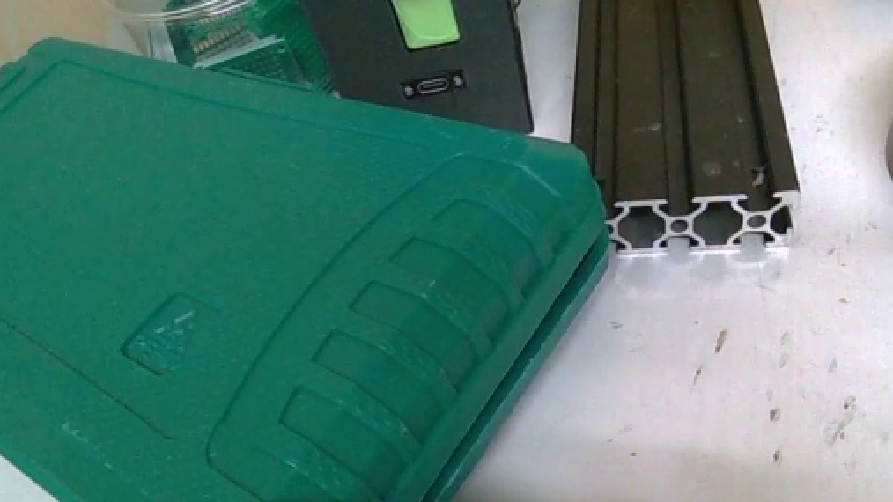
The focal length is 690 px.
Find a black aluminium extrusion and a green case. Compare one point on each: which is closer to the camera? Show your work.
Black aluminium extrusion: at (678, 127), depth ≈ 19.6 cm
Green case: at (256, 309), depth ≈ 14.0 cm
Comparison: 14.0 < 19.6
Closer to the camera: green case
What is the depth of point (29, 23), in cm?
27.0
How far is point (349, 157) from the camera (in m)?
0.163
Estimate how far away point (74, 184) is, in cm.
18.1
